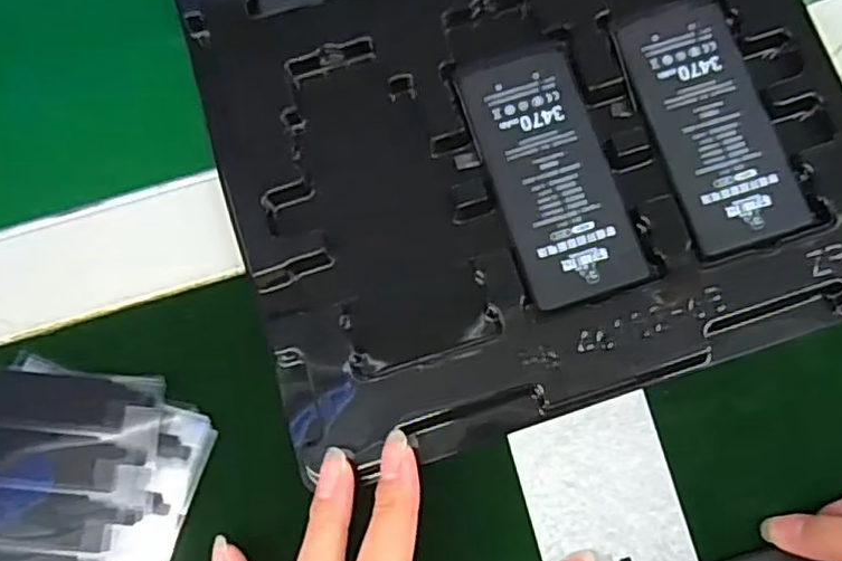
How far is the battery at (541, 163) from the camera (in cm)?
26.2
